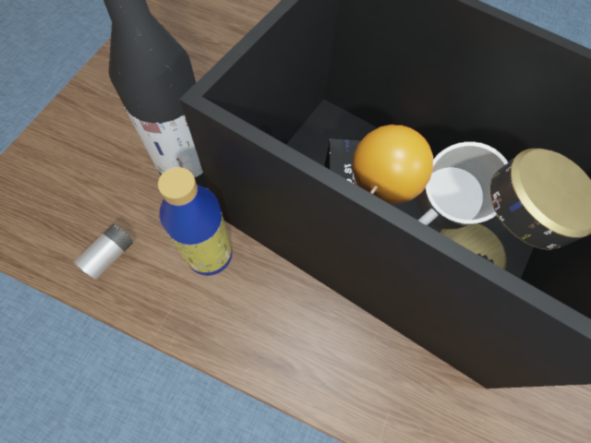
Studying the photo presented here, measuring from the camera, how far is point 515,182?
1.036 ft

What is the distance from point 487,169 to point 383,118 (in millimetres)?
184

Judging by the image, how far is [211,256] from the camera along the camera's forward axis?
0.423 metres

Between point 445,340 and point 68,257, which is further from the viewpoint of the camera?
point 68,257

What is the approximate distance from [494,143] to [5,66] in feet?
5.891

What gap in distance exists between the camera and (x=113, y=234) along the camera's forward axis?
18.08 inches

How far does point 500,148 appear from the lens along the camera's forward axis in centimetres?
48.2

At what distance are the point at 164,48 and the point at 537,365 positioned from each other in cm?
41.1

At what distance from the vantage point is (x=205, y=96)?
1.043 feet

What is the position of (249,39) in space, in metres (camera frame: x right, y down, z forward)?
(-0.040, -0.160, 0.342)

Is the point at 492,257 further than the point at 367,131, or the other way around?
the point at 367,131

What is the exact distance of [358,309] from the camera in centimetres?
46.8

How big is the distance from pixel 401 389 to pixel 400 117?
34.8 centimetres

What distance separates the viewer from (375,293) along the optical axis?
15.77 inches

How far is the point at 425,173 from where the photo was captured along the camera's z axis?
34.9 cm

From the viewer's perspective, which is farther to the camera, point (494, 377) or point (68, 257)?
point (68, 257)

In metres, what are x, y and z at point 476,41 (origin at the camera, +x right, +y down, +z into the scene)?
(0.185, -0.183, 0.396)
